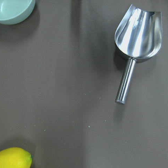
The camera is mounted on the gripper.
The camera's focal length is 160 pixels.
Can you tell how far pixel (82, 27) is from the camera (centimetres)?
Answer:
39.0 cm
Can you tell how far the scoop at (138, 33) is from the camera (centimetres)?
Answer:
36.2 cm
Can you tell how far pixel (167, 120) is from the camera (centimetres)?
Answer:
34.6 cm
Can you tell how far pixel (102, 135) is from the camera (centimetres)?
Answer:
34.7 cm
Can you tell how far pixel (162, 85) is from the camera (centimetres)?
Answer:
35.9 cm
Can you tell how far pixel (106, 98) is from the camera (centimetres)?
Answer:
35.9 cm
